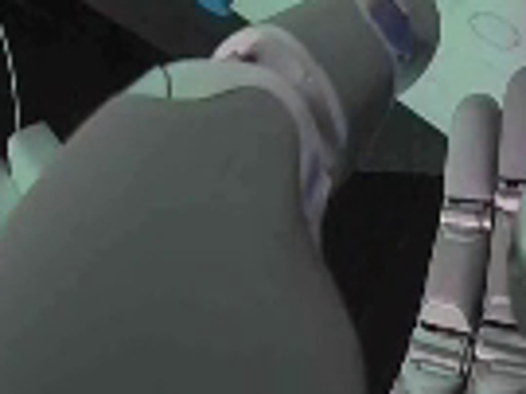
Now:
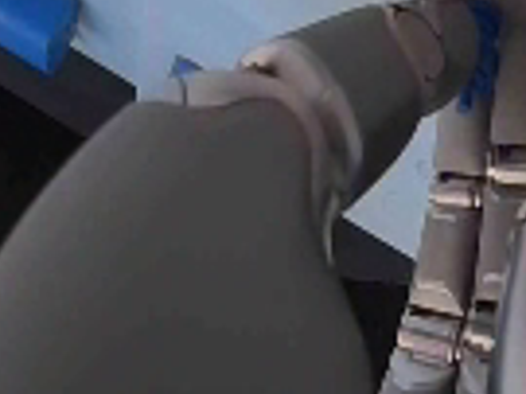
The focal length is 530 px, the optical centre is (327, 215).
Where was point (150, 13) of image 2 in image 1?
out of view
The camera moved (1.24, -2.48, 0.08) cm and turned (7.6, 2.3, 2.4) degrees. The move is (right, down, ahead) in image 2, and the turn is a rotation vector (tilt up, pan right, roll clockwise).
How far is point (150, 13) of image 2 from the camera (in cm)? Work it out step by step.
Same point in image 1: out of view, so can't triangulate
Depth ≈ 21.0 cm
